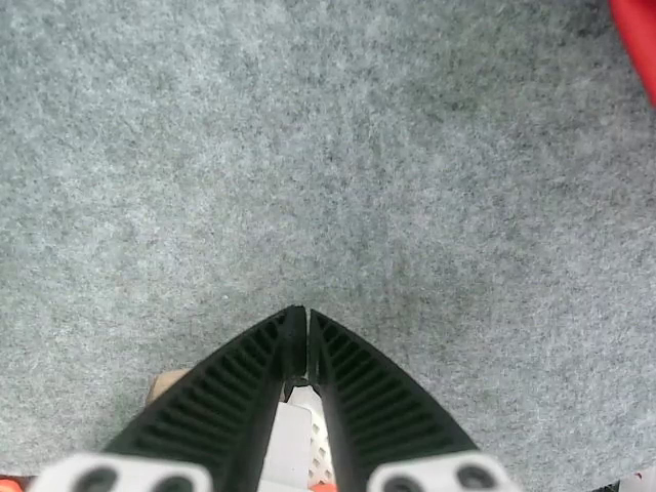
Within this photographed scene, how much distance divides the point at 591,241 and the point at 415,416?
16.2 centimetres

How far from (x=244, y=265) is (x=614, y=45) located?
0.183m

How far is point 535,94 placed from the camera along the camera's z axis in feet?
0.623

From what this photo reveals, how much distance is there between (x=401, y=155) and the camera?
0.200m

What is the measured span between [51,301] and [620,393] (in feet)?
0.972

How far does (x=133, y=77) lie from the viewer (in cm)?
19.2

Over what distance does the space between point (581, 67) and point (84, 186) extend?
219 millimetres

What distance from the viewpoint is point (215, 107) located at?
0.642 feet

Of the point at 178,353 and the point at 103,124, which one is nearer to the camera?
the point at 103,124

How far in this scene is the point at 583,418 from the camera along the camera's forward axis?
0.245 meters

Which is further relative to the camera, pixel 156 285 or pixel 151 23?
pixel 156 285

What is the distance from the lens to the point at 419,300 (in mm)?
225

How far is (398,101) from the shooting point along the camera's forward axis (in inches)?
7.55

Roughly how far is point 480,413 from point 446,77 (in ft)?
0.549

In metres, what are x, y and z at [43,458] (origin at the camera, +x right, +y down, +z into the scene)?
(-0.167, 0.120, 0.261)

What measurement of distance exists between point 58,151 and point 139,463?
0.178m

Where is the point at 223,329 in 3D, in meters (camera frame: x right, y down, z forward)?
(-0.059, 0.043, 0.239)

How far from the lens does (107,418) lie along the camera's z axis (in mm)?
259

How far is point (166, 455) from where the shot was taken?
8.0 centimetres

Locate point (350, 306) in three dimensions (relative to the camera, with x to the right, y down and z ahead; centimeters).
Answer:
(0.6, 3.0, 23.1)
